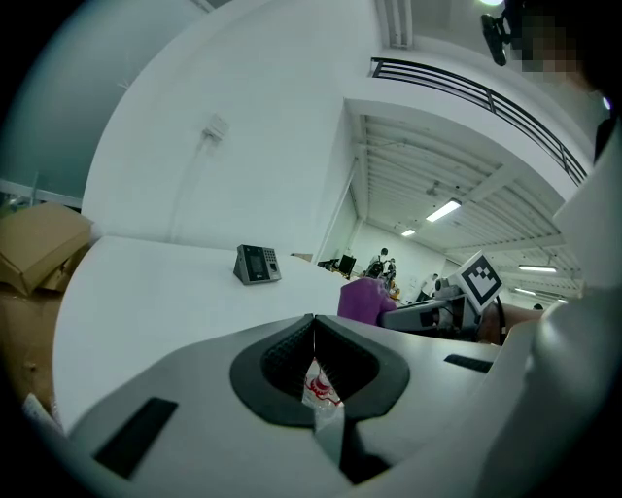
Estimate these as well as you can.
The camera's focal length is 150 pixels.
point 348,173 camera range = 7.3 feet
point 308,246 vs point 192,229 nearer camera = point 192,229
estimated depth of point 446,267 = 14.5 feet
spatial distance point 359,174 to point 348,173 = 2.5 feet
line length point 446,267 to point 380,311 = 21.6 feet
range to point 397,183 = 9.1 feet
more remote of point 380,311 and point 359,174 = point 359,174
